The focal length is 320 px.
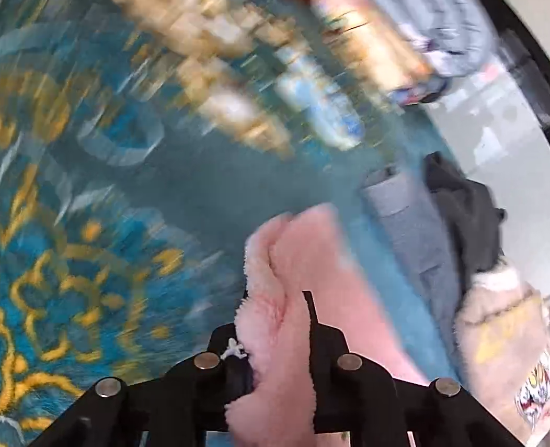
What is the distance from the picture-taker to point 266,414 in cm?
7.8

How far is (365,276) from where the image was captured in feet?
0.95

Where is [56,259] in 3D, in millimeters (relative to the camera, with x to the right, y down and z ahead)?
(-93, 16, 113)

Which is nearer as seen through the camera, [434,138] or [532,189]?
[434,138]

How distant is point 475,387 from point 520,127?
1.69 m

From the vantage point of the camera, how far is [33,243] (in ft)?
0.35

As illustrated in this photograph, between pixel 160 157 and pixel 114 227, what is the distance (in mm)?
63

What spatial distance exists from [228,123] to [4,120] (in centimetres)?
18.0

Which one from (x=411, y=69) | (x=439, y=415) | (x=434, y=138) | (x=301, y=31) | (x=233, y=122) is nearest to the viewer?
(x=439, y=415)

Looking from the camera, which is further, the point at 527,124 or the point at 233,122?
the point at 527,124

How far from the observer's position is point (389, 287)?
12.24 inches

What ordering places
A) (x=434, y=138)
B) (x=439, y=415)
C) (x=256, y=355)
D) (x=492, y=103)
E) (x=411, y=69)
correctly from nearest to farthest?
(x=439, y=415)
(x=256, y=355)
(x=411, y=69)
(x=434, y=138)
(x=492, y=103)

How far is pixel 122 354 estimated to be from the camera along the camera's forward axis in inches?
4.53

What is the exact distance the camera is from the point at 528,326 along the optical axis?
0.36 meters

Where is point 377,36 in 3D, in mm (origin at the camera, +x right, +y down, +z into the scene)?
(285, -514, 747)

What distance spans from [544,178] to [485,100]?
0.58 metres

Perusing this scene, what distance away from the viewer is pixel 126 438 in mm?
64

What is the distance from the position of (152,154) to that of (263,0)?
1.762 feet

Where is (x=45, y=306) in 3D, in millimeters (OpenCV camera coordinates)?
(-90, 34, 100)

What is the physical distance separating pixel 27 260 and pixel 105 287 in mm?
37

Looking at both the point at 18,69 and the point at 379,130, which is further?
the point at 379,130

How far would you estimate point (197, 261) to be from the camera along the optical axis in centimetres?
17.0

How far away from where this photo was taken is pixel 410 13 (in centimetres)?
63.0
